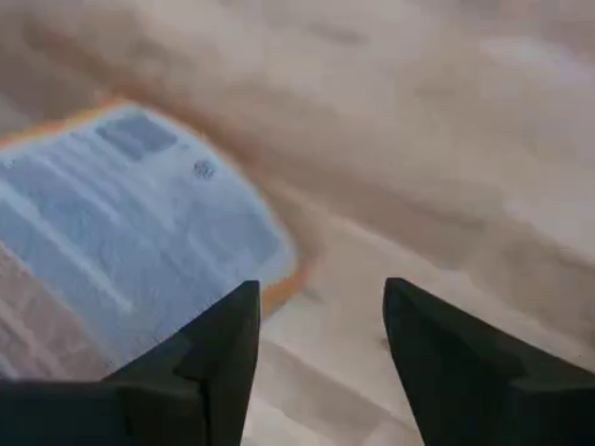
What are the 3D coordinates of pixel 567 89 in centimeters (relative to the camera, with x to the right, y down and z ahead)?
(9.9, -4.9, 15.0)

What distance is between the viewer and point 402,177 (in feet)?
0.58

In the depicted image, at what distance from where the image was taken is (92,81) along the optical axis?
20.7 centimetres

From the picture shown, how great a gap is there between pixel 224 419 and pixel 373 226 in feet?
0.44

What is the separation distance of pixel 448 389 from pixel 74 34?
0.753 ft

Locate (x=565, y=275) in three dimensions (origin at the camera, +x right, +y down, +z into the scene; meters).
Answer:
(0.112, 0.022, 0.170)

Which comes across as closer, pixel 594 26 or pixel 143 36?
pixel 594 26

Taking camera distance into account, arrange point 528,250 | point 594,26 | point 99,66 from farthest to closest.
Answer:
point 99,66
point 528,250
point 594,26

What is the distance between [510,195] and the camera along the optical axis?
0.548ft

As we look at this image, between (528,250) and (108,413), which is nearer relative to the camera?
(108,413)

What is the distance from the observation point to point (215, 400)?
0.202ft

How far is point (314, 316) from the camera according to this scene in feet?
0.70

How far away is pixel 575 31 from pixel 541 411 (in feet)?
0.48

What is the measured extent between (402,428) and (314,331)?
0.242 ft

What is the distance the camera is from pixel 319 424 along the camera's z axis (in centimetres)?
23.9

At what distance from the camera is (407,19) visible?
0.515 ft

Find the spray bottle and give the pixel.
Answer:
[71,291]

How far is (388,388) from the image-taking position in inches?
8.52
